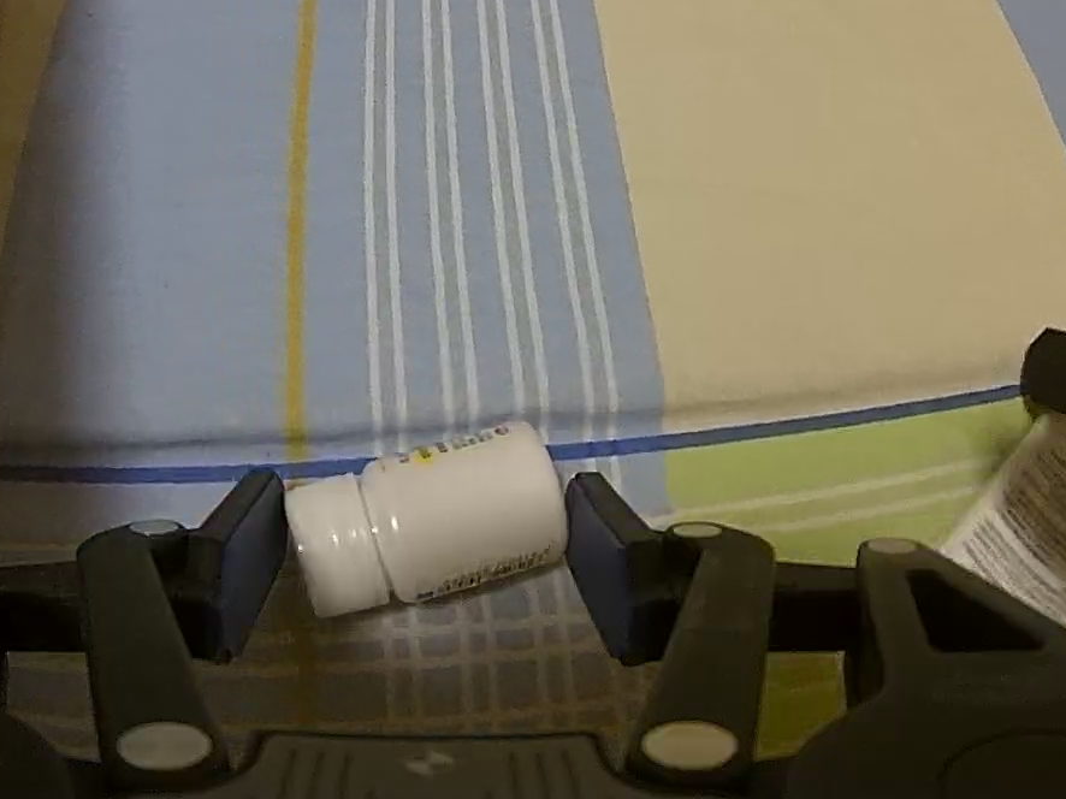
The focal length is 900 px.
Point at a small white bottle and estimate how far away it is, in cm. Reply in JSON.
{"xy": [449, 516], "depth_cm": 13.3}
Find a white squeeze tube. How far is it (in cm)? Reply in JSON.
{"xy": [1064, 521], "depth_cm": 15.6}
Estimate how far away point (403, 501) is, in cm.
13.4
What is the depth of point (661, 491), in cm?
16.8
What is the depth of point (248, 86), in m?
0.20
